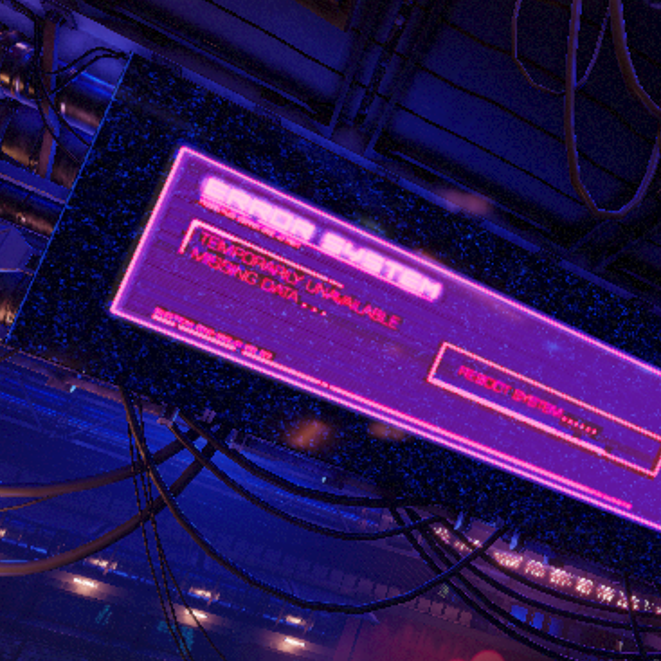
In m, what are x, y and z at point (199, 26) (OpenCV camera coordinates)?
(-1.75, -4.23, 8.42)

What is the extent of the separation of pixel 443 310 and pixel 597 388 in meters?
3.02

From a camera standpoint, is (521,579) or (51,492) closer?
(51,492)

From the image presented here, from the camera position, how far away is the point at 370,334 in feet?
29.3

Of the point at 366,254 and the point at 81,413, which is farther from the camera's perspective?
the point at 81,413

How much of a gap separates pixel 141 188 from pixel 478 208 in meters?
5.01

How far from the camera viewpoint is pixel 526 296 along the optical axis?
354 inches

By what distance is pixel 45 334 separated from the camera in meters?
8.72

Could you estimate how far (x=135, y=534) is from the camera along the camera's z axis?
91.7 ft

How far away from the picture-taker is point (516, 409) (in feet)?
30.1

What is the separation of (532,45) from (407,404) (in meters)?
5.32

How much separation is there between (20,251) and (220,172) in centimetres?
310

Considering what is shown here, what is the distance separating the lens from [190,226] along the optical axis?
8661 millimetres

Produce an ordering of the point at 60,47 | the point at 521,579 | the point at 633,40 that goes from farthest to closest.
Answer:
the point at 521,579 > the point at 60,47 > the point at 633,40

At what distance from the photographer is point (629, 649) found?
33.0 metres

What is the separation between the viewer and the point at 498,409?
9.15 m

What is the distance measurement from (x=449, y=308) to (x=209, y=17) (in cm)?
529

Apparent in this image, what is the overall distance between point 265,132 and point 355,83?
1.47m

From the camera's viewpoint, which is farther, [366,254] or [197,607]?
[197,607]

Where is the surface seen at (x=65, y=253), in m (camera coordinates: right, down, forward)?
(-3.55, -1.06, 8.63)

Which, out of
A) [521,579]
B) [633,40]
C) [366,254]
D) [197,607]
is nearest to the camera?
[633,40]

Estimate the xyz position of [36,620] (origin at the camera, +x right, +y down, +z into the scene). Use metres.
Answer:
(-12.96, 13.14, 28.50)

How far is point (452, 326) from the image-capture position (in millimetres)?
8985
